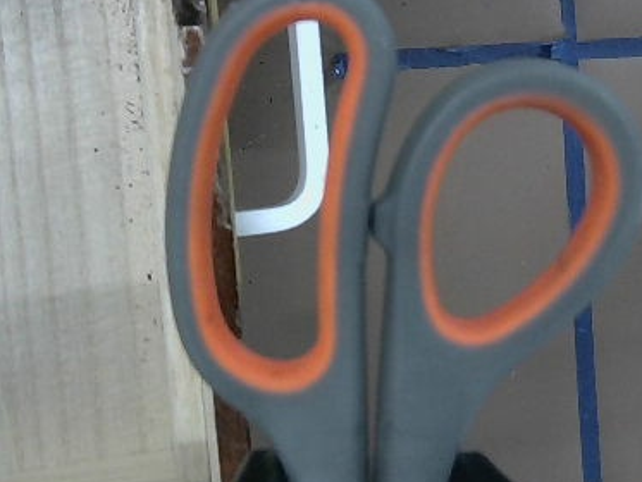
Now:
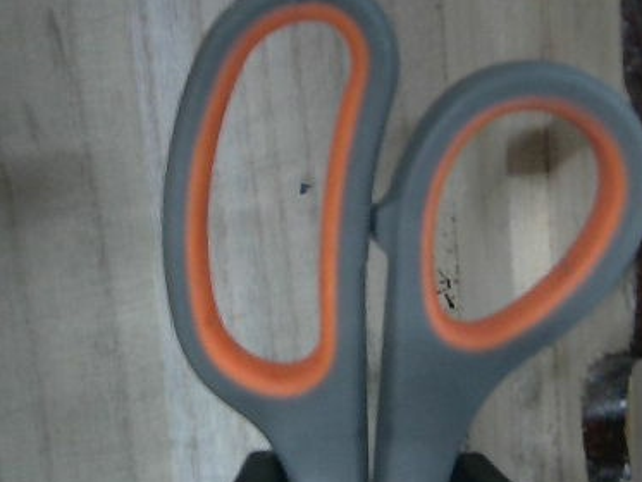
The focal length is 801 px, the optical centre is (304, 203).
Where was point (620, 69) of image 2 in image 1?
out of view
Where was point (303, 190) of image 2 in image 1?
out of view
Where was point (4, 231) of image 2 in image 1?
out of view
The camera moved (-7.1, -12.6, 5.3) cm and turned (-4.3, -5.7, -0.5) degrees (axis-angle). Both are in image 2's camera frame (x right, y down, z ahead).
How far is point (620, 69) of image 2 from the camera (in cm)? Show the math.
Match in image 1: out of view, so can't triangulate
Estimated depth ~ 13.2 cm
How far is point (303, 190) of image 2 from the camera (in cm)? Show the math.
Match in image 1: out of view, so can't triangulate
Estimated depth ~ 19.7 cm
